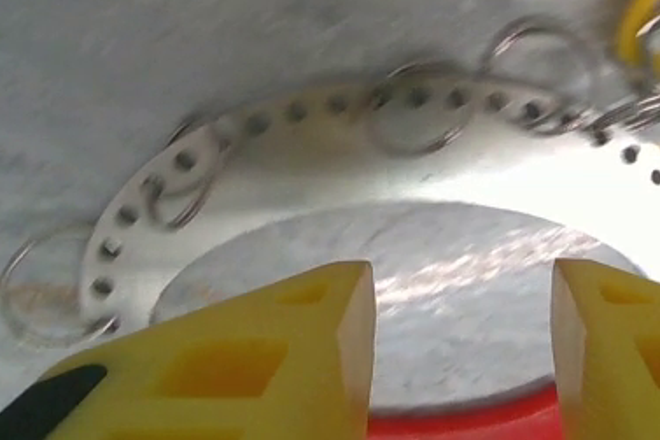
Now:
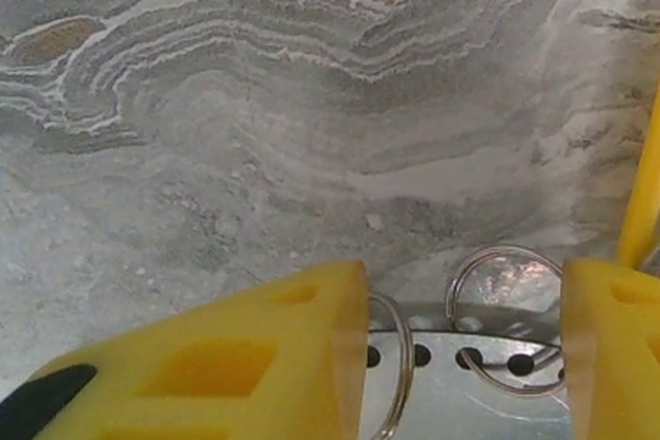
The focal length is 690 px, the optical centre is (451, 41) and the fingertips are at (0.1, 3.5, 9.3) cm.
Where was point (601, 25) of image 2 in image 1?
out of view
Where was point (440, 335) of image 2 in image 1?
[478, 83]
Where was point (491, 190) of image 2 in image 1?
out of view
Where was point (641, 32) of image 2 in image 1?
out of view
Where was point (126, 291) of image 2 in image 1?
[247, 33]
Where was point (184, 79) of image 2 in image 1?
out of view
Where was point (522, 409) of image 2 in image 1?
[529, 150]
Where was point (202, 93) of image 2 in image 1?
out of view
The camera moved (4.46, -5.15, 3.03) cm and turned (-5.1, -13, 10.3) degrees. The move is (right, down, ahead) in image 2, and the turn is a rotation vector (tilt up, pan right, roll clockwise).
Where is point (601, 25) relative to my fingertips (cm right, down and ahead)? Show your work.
In image 1: out of view, so can't triangulate
Estimated depth ~ 9.9 cm
Right of the camera = (x - centre x) * depth / focal length = (601 - 451) * 9.9 / 690 = 2.2 cm
Down from the camera = (y - centre y) * depth / focal length = (25 - 41) * 9.9 / 690 = -0.2 cm
Offset = (right, down, depth) - fingertips = (2.2, -0.2, 9.9) - (0.1, 3.5, 9.3) = (2.1, -3.7, 0.6) cm
Between the fingers? no
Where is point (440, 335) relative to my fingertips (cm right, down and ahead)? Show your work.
In image 1: (478, 83)
Lens distortion: small
Without the rotation = (478, 83) rotated by (5.1, 13, -10.3) degrees = (640, 2)
Parallax in y = 2 - 335 = -333 px
Pixels from centre = 2 - 41 = -39 px
Depth = (focal length * move down - pixels from centre * move ahead) / parallax = (690 * (-5.15) - (-39) * 3.03) / (-333) = (-3553.5 - (-118.17)) / (-333) = -3435.33 / (-333) = 10.3 cm
Right of the camera = (x - centre x) * depth / focal length = (440 - 451) * 10.3 / 690 = -0.2 cm
Down from the camera = (y - centre y) * depth / focal length = (335 - 41) * 10.3 / 690 = 4.4 cm
Offset = (right, down, depth) - fingertips = (-0.2, 4.4, 10.3) - (0.1, 3.5, 9.3) = (-0.3, 0.9, 1.0) cm
Between the fingers? maybe
